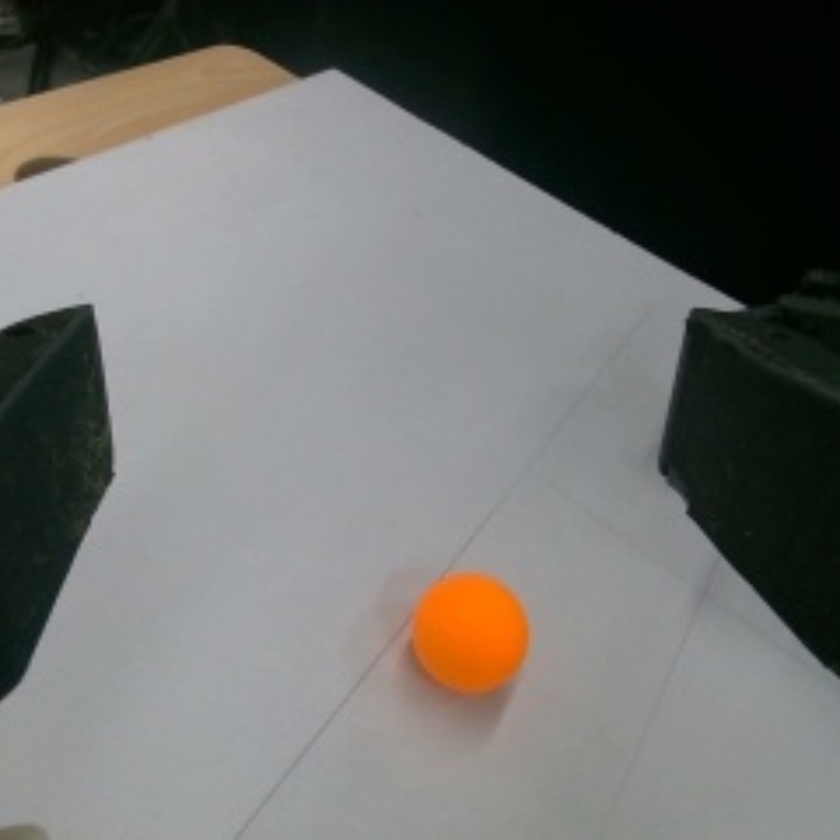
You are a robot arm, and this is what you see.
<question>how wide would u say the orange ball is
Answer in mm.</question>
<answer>37 mm</answer>
